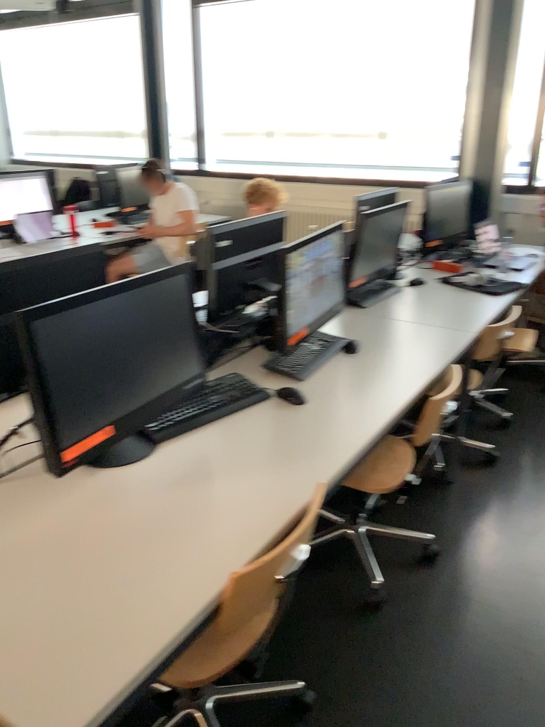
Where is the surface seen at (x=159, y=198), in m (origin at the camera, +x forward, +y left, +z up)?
(4.84, 0.90, 1.26)

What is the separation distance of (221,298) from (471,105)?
2915 millimetres

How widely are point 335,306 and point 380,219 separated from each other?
2.12ft

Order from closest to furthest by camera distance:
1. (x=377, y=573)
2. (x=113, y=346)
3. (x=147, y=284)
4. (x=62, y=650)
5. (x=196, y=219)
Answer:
(x=62, y=650) → (x=113, y=346) → (x=147, y=284) → (x=377, y=573) → (x=196, y=219)

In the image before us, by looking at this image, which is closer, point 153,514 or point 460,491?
point 153,514

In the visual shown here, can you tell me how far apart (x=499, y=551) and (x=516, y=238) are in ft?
9.34

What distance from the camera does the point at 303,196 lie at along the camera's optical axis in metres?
3.30

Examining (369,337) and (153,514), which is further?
(369,337)

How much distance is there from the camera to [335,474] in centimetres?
152

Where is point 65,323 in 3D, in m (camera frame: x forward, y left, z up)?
(1.37, 0.47, 0.07)

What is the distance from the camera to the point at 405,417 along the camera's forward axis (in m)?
1.87

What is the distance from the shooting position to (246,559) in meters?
1.22

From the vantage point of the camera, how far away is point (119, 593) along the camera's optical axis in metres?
1.14

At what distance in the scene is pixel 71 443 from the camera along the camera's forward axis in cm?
139

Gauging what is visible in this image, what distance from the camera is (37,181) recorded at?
4.70m

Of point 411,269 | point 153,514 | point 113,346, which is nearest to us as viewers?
point 153,514

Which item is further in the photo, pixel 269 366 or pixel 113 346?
pixel 269 366

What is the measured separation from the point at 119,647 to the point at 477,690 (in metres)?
1.25

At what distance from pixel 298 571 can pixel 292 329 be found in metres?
0.85

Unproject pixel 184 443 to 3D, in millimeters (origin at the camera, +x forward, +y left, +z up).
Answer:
(1661, 239, -240)

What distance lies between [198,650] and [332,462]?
21.6 inches

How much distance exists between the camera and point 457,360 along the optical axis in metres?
2.28

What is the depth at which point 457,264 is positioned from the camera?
3.62 meters
